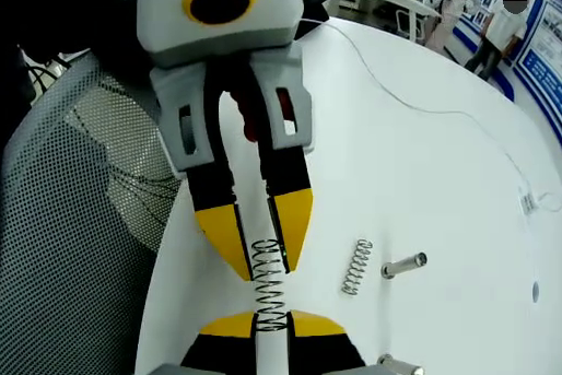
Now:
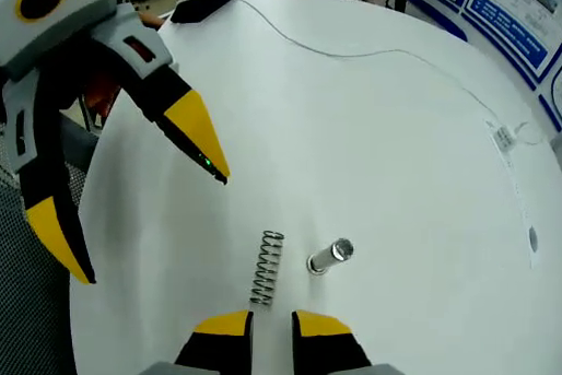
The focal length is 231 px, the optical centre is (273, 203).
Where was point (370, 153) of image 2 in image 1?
[432, 198]
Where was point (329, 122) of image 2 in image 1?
[408, 167]
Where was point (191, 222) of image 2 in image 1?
hidden
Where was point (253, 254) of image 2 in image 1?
[348, 255]
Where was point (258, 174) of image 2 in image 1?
[357, 196]
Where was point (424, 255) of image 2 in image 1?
[455, 282]
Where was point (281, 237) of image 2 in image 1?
[371, 246]
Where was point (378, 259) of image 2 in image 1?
[427, 277]
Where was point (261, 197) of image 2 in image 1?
[358, 214]
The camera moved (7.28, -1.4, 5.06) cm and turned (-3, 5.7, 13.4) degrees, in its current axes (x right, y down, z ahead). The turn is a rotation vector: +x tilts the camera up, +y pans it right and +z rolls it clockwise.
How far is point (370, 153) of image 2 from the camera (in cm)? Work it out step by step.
In image 1: (432, 198)
Lens distortion: too large to triangulate
Depth by eye: about 20.4 cm
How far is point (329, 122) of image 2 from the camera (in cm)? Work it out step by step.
In image 1: (408, 167)
Lens distortion: too large to triangulate
Depth by eye: about 21.6 cm
